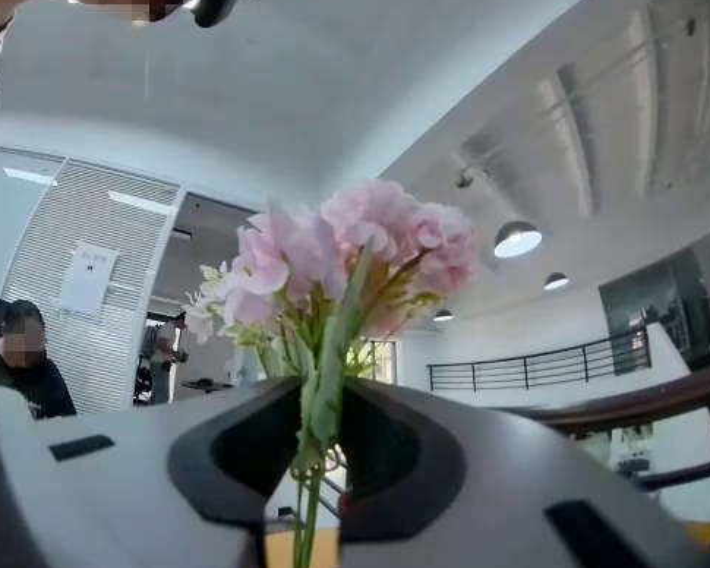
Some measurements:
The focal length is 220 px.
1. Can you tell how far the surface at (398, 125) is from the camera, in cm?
approx. 100.5 centimetres
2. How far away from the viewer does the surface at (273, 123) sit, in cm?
approx. 175.6 centimetres
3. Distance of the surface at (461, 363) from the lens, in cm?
approx. 528.8 centimetres
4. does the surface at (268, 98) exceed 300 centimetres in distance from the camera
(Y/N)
N
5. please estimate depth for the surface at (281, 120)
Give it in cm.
approx. 174.8 centimetres
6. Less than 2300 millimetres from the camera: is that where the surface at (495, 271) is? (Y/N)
N
